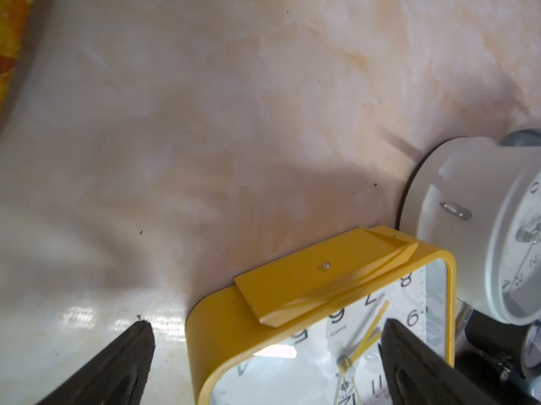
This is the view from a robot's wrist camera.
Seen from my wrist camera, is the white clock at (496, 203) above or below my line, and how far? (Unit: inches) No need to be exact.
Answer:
up 1 in
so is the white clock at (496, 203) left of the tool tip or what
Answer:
no
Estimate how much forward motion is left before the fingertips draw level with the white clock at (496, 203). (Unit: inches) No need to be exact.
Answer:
2 in
